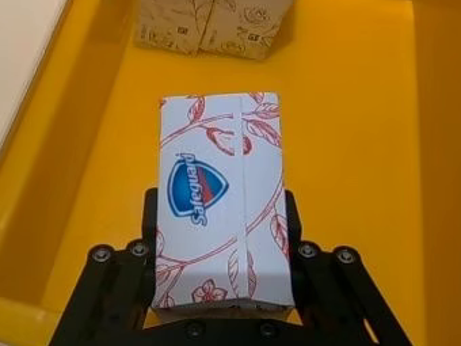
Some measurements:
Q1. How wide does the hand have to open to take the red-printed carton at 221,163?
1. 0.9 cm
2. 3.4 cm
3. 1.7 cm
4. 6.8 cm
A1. 2. 3.4 cm

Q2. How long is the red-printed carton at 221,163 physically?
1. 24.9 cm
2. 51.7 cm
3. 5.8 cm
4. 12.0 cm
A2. 3. 5.8 cm

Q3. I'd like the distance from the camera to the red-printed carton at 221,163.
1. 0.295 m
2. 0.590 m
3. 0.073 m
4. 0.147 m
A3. 4. 0.147 m

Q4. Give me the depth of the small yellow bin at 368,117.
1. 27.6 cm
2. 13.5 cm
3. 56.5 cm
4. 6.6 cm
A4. 1. 27.6 cm

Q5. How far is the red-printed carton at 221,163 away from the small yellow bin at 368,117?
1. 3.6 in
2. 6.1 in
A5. 2. 6.1 in

